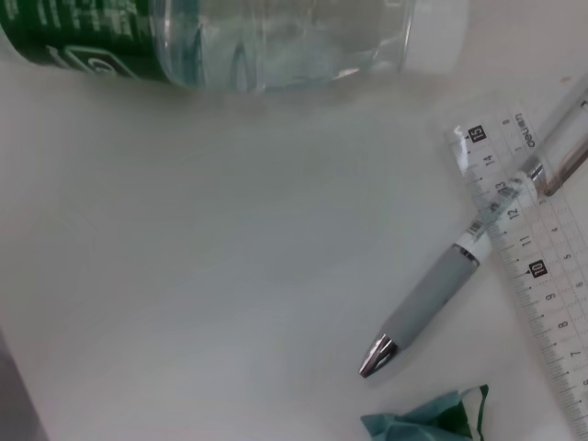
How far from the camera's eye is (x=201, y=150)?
0.213 metres

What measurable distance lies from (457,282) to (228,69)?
10.5 centimetres

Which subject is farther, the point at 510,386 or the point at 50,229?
the point at 50,229

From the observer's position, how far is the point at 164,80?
0.192 meters

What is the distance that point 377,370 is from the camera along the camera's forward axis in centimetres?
19.1

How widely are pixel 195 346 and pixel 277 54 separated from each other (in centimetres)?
10.6

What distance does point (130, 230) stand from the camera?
21.2 centimetres

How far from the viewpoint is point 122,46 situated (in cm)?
18.0

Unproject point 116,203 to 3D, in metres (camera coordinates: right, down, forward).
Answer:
(-0.071, -0.007, 0.214)

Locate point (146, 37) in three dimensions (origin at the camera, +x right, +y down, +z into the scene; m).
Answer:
(-0.048, -0.058, 0.177)

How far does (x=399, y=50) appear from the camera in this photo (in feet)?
0.589

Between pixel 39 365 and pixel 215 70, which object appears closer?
pixel 215 70

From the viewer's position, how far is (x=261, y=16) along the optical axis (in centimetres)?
17.5

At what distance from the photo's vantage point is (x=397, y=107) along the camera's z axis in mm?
207

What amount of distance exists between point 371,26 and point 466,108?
51 mm

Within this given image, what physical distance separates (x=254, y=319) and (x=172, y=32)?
101mm

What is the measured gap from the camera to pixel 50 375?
0.207 meters

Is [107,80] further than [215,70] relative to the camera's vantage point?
Yes

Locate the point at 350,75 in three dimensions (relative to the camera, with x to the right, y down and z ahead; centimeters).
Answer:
(1.9, -5.5, 21.2)

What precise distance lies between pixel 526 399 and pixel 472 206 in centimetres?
6.7

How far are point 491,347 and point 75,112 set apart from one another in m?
0.179
